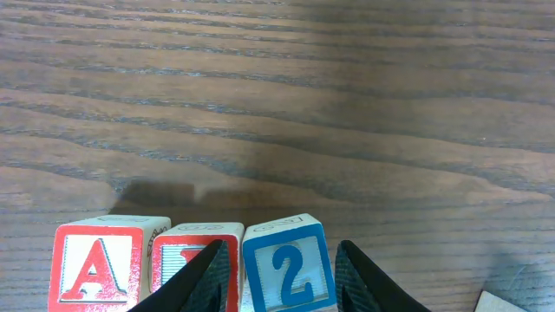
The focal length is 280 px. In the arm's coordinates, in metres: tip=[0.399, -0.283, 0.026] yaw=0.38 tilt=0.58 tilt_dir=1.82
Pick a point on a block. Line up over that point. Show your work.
Block: pixel (96, 266)
Going straight down, the gripper lands at: (276, 254)
Gap right in the picture ≈ -0.060 m
Gap up in the picture ≈ -0.004 m
Picture right, in the arm's axes = (cos(yaw), sin(yaw)) = (cos(0.38), sin(0.38)) = (0.929, 0.371)
Picture up, in the arm's axes = (-sin(yaw), cos(yaw)) = (-0.371, 0.929)
Move = gap right · picture right + gap up · picture up = -0.060 · (0.929, 0.371) + (-0.004) · (-0.371, 0.929) = (-0.054, -0.026) m
Goal = tip + move = (0.399, -0.283) + (-0.054, -0.026) = (0.345, -0.309) m
Distance to move = √((-0.054)² + (-0.026)²) = 0.060 m
Lined up before moving (within 0.02 m)? 0.060 ≥ 0.02, so no
